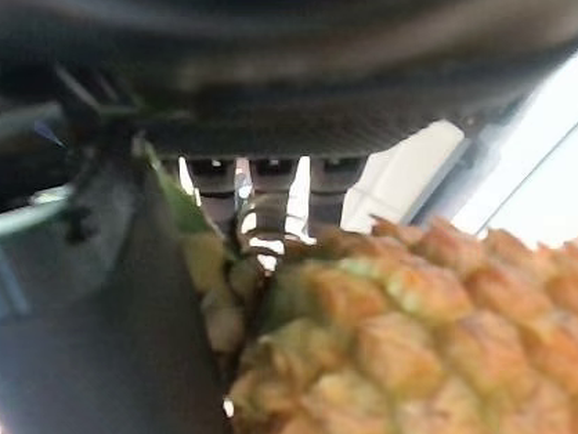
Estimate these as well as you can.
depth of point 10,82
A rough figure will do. 2 inches
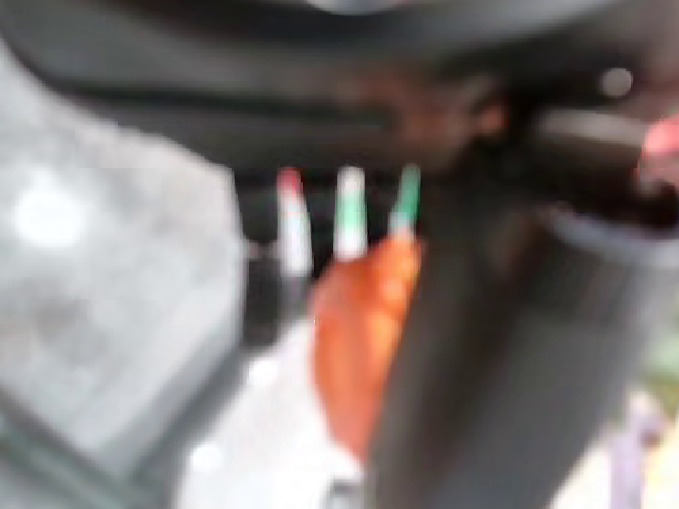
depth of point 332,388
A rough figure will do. 5 inches
